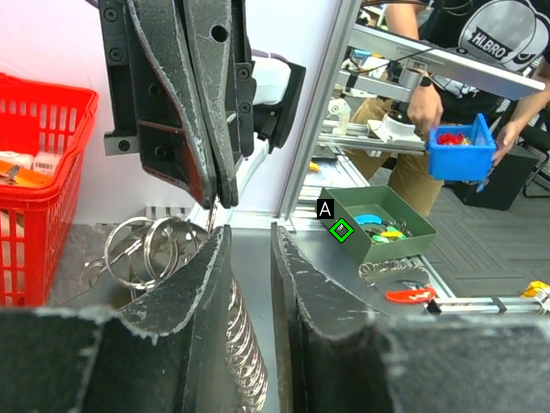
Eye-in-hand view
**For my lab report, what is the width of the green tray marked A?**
about 8.3 inches

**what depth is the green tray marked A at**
about 34.2 inches

